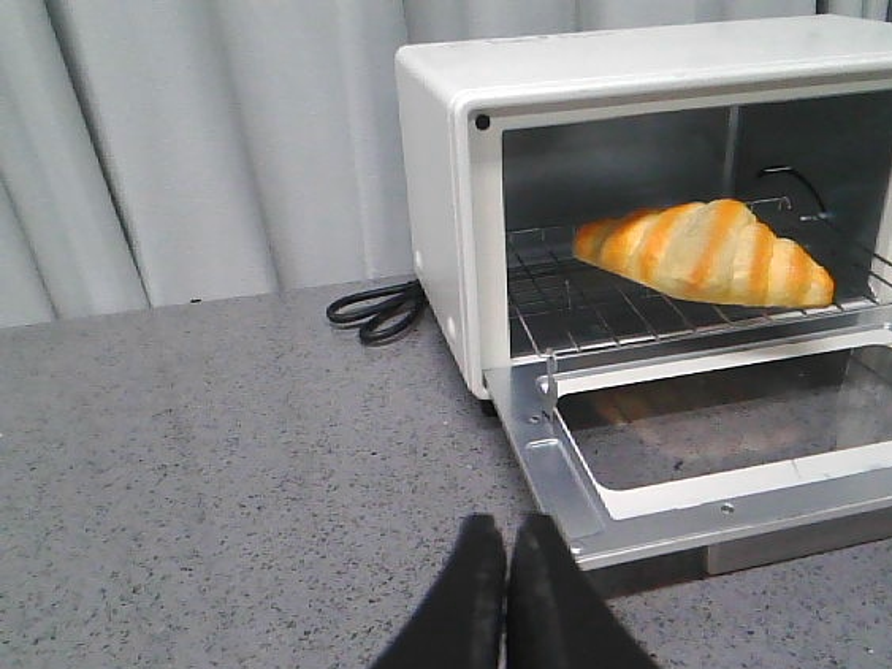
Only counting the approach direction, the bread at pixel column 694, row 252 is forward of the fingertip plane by 0.33 m.
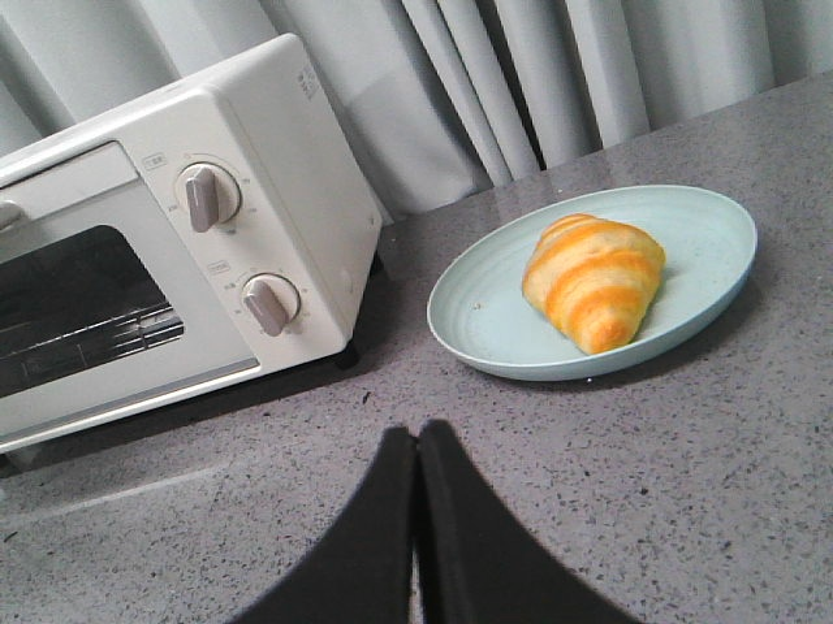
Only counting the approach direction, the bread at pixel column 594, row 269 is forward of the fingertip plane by 0.24 m.
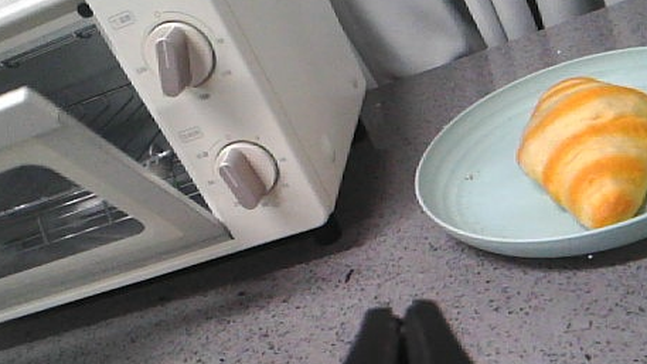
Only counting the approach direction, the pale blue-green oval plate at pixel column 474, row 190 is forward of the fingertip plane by 0.30 m.
